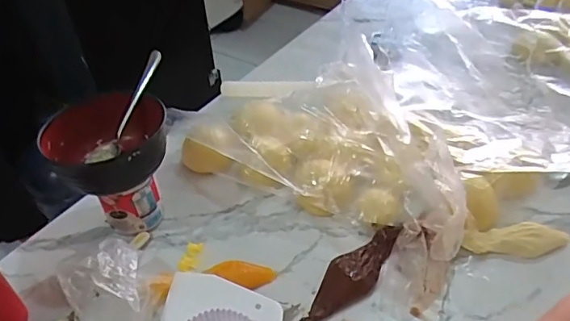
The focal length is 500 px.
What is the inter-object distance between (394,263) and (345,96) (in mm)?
210

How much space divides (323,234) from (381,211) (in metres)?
0.08

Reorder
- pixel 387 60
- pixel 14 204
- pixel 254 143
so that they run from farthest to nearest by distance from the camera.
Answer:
pixel 14 204
pixel 387 60
pixel 254 143

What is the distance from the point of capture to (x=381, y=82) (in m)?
0.58

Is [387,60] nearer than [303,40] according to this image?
Yes

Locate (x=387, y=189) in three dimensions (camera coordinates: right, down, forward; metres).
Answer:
(0.124, 0.036, 0.605)

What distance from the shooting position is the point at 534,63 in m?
0.82

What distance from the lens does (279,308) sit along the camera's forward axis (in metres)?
0.53

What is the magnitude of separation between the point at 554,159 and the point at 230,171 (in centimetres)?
41.3

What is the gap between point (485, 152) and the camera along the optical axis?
637 millimetres

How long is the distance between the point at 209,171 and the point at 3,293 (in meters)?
0.28

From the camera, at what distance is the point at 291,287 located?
565 millimetres

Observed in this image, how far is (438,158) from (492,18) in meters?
0.50

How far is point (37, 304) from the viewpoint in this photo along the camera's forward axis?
0.57m

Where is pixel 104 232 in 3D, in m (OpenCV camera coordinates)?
(-0.230, 0.092, 0.635)

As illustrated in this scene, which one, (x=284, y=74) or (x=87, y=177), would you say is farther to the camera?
(x=284, y=74)

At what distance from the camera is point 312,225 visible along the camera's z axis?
0.63m

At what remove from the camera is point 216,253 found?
60.8cm

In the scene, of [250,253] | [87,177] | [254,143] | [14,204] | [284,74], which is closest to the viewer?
[87,177]

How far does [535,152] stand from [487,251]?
15.7 centimetres

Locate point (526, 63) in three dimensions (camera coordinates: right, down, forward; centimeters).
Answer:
(40.3, -16.2, 83.2)

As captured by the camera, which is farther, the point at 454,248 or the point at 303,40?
the point at 303,40

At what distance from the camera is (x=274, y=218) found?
64.4 centimetres
